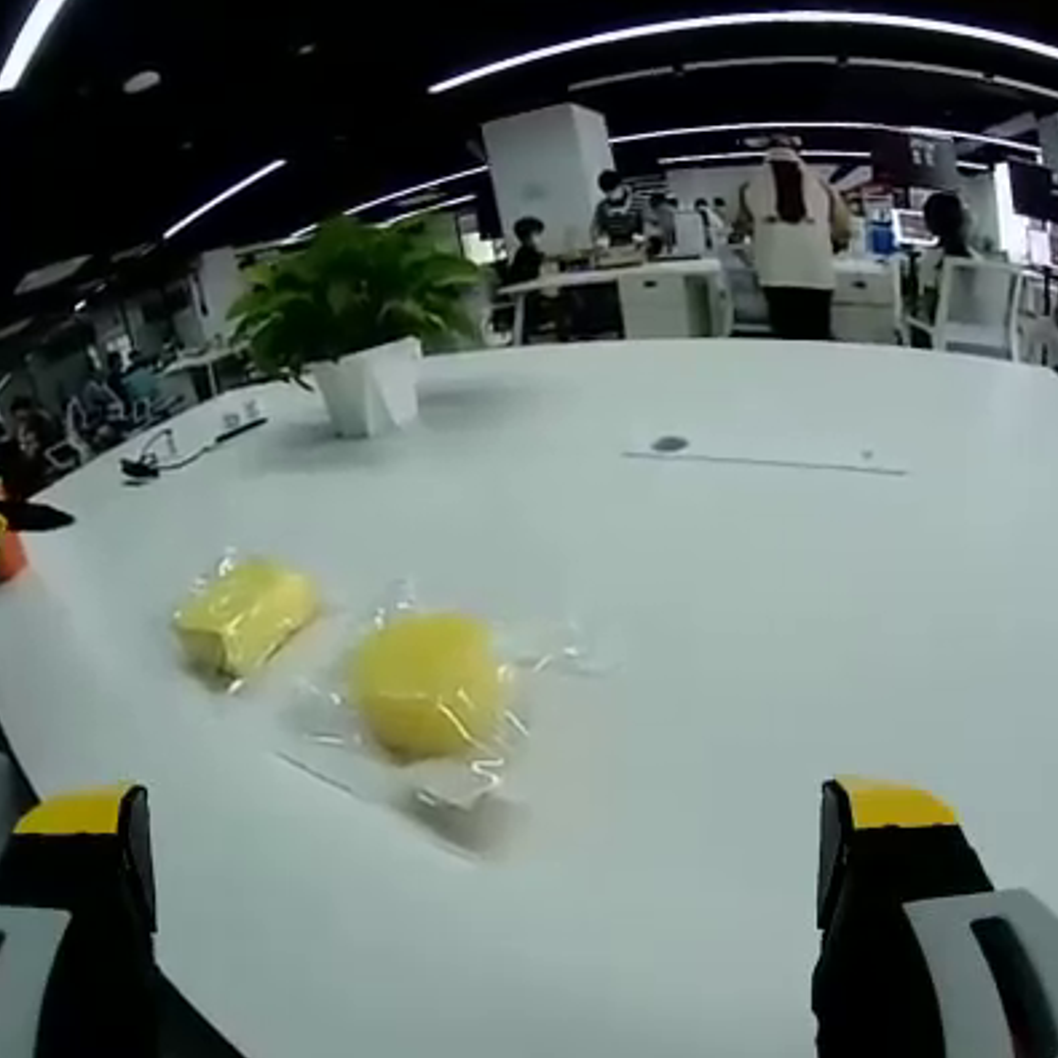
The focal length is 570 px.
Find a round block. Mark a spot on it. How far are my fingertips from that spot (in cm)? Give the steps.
Where the fingertips would meet: at (532, 776), depth ≈ 12.8 cm
Round block: at (427, 684), depth ≈ 26.4 cm
Ahead = object depth - fingertip depth = 26.4 - 12.8 = 13.6 cm
Right of the fingertips ≈ -3.9 cm
Down from the fingertips ≈ 1.1 cm
Straight-line distance = sqrt(ahead^2 + right^2 + down^2) = sqrt(13.6^2 + (-3.9)^2 + 1.1^2) = 14.2 cm
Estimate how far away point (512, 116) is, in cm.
445.2
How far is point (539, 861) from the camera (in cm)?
20.8
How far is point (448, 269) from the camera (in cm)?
74.9
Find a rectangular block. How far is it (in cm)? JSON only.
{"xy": [245, 617], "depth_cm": 36.0}
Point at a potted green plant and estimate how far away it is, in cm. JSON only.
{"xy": [349, 314], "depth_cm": 71.1}
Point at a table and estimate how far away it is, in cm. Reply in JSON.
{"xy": [912, 609], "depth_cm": 27.7}
